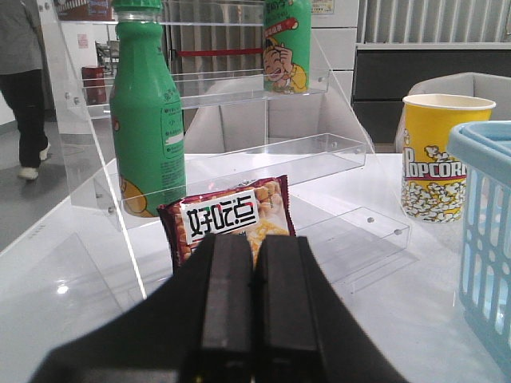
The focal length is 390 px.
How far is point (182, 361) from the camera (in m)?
0.060
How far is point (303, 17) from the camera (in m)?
0.509
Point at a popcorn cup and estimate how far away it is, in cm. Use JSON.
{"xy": [435, 159], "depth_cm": 56.0}
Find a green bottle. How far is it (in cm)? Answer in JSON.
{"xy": [148, 112], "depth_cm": 35.3}
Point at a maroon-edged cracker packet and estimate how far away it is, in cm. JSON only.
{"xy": [227, 224], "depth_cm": 37.3}
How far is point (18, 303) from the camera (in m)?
0.420
